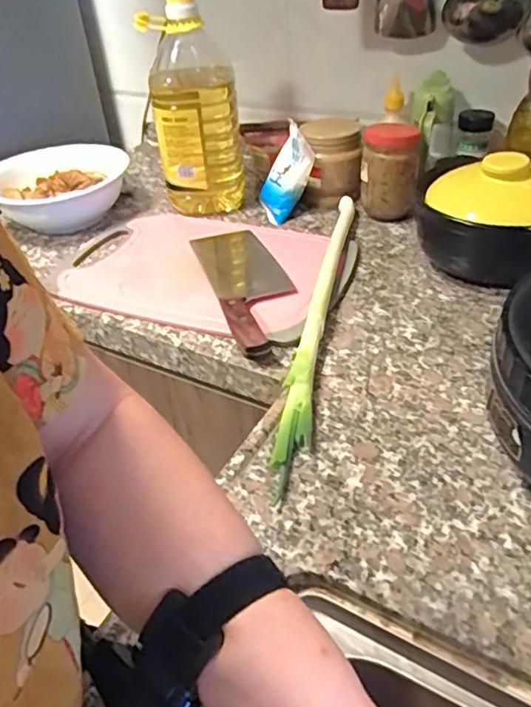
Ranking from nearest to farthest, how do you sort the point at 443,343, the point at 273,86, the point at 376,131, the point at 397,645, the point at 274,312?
the point at 397,645
the point at 443,343
the point at 274,312
the point at 376,131
the point at 273,86

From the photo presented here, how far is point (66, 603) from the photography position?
268 mm

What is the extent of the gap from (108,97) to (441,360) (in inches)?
41.55

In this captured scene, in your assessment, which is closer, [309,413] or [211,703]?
[211,703]

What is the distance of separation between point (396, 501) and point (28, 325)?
356 mm

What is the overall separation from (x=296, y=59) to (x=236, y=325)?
66.4 cm

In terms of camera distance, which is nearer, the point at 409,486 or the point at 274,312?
the point at 409,486

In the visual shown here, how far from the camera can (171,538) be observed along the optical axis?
290 millimetres

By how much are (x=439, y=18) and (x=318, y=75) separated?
0.24 m

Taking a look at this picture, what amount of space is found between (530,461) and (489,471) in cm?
7.1

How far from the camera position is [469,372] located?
62.7cm

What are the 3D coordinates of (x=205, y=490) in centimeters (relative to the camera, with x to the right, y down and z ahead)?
(-3.2, 7.4, 31.2)

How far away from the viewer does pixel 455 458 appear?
1.766 ft

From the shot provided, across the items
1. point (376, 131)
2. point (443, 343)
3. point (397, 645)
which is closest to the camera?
point (397, 645)

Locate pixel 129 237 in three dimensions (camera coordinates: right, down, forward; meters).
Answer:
(-0.225, -0.191, 0.947)

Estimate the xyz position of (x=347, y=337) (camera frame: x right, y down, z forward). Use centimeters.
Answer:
(9.9, -1.9, 69.5)

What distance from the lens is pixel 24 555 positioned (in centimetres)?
25.2

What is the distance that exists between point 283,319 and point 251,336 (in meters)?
0.09

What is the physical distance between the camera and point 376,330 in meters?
0.70

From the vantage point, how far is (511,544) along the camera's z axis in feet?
1.53

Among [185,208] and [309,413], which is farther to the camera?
[185,208]

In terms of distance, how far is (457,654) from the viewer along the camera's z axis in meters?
0.42

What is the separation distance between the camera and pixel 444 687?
1.376ft
